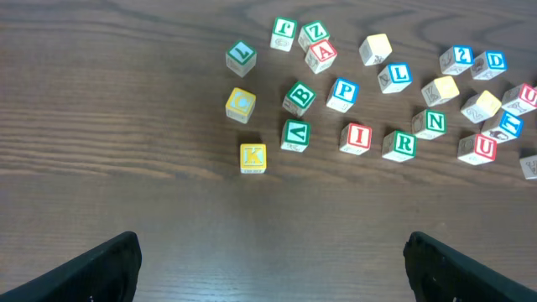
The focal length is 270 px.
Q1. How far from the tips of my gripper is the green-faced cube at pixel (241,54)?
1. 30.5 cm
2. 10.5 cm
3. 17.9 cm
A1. 1.

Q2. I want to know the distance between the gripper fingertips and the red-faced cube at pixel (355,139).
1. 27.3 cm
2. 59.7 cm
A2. 1.

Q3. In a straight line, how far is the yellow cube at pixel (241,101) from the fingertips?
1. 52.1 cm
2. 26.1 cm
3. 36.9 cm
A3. 2.

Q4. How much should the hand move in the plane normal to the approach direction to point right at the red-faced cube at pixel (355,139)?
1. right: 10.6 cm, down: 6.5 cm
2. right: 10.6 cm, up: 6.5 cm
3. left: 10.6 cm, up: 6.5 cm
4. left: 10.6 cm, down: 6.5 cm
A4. 1.

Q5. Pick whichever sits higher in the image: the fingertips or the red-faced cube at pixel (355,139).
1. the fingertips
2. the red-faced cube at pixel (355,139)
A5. 2.

